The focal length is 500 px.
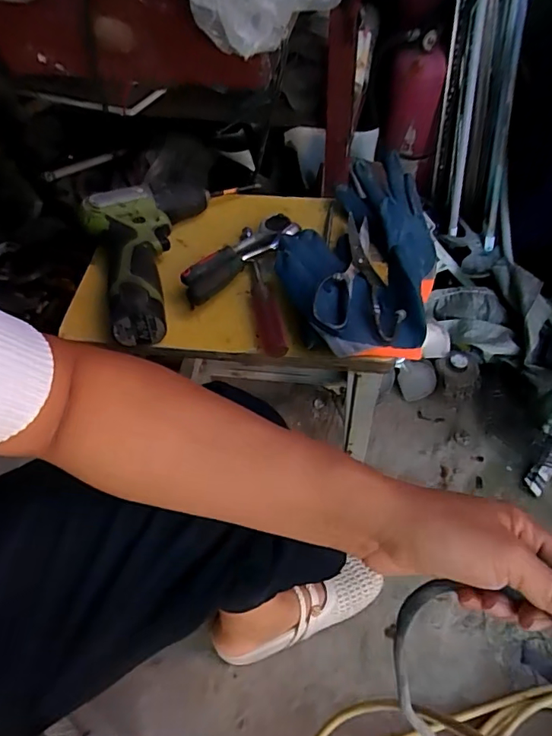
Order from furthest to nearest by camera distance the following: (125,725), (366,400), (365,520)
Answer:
(125,725) > (366,400) > (365,520)

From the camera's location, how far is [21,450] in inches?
12.17

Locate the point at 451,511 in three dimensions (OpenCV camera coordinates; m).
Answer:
(0.092, 0.075, 0.266)

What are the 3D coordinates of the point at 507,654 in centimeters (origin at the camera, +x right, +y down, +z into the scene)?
(32.1, 39.7, 69.9)

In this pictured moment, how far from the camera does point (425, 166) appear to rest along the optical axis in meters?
1.14

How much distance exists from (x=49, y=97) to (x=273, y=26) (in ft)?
2.28

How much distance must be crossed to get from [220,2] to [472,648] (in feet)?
2.73

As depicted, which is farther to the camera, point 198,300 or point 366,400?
point 366,400

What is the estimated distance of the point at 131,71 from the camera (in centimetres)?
59.7

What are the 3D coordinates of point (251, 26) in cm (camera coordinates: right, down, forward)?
(-2.2, -30.4, 45.0)

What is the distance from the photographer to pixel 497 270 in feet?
3.27

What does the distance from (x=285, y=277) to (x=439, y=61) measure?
785mm

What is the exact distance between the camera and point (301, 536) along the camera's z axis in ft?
0.98

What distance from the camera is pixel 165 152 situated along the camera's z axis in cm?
123.2

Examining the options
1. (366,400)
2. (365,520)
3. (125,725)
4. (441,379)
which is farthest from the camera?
(441,379)

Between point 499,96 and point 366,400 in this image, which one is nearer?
point 366,400

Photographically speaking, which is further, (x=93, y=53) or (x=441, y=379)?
(x=441, y=379)

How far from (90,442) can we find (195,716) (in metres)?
0.56

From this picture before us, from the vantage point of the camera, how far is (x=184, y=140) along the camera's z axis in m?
1.19

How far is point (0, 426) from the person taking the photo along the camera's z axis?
25.5cm

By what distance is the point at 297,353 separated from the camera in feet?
1.55

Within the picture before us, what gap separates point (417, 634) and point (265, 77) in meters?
0.76

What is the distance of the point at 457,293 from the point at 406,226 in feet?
1.71
